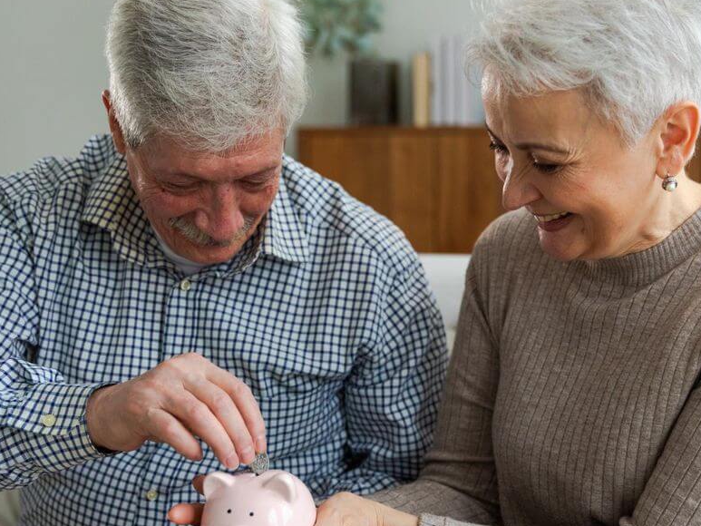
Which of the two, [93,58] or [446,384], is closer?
[446,384]

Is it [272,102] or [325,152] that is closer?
[272,102]

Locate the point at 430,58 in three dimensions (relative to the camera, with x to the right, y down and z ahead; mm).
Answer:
(304, -777, 4232)

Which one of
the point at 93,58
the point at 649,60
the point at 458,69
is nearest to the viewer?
the point at 649,60

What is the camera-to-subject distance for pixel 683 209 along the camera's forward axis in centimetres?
130

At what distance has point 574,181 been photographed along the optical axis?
1.21 meters

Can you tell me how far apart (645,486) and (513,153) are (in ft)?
1.32

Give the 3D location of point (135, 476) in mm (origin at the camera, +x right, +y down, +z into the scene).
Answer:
(-284, 282, 1465)

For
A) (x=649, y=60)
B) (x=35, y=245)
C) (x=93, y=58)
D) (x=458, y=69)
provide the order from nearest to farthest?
(x=649, y=60)
(x=35, y=245)
(x=458, y=69)
(x=93, y=58)

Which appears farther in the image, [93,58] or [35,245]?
[93,58]

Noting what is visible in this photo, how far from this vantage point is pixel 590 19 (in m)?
1.16

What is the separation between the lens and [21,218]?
152 cm

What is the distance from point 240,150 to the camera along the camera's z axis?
1.33m

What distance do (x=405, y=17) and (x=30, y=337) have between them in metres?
3.26

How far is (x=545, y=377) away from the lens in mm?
1350

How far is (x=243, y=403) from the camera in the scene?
1.16m

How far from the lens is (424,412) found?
156 centimetres

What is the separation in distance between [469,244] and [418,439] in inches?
103

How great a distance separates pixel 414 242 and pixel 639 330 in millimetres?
2956

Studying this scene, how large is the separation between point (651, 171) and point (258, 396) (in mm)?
606

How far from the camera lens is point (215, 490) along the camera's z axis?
117 cm

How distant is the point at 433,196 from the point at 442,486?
8.96ft

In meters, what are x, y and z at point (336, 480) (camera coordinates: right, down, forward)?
(-0.02, 0.31, 1.56)
